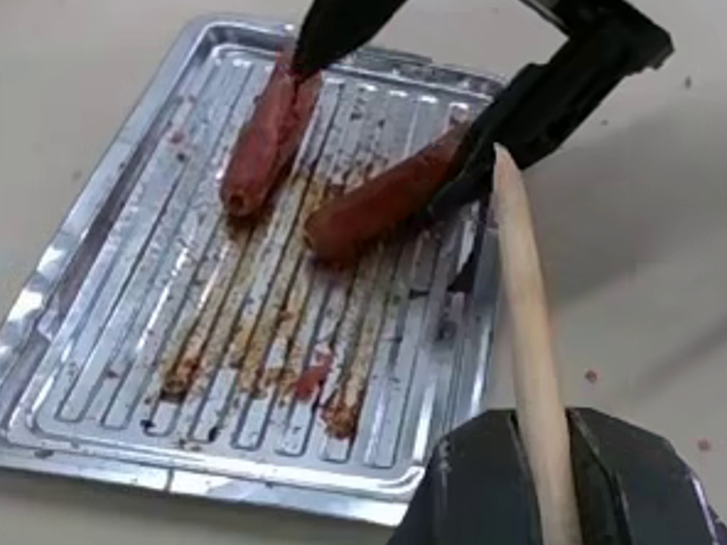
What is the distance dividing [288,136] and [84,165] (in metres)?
0.07

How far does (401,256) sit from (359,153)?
0.06m

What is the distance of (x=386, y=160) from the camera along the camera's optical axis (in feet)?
1.19

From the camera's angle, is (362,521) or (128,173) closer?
(362,521)

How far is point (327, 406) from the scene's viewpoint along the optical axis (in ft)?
0.92

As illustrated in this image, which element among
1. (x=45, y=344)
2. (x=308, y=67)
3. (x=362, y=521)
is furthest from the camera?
(x=308, y=67)

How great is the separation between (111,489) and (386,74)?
209mm

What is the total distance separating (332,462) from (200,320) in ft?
0.22

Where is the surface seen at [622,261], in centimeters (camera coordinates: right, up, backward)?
(9.0, 0.4, -33.3)

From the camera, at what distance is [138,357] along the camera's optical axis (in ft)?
0.95

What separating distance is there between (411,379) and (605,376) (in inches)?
2.41

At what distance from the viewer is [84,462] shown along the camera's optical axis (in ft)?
0.85

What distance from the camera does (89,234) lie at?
0.32 meters

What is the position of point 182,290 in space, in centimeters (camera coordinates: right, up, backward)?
(-5.6, -0.6, -31.1)

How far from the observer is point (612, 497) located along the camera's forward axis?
73mm

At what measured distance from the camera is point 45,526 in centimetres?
25.4

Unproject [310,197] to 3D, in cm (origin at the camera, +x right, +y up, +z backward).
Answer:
(-1.8, 2.5, -34.6)

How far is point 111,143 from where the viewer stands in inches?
14.13

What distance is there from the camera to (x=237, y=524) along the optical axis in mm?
255

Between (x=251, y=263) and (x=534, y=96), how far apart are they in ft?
0.34

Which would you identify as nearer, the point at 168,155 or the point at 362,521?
the point at 362,521

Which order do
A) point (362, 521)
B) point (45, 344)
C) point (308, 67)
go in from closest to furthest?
point (362, 521) → point (45, 344) → point (308, 67)
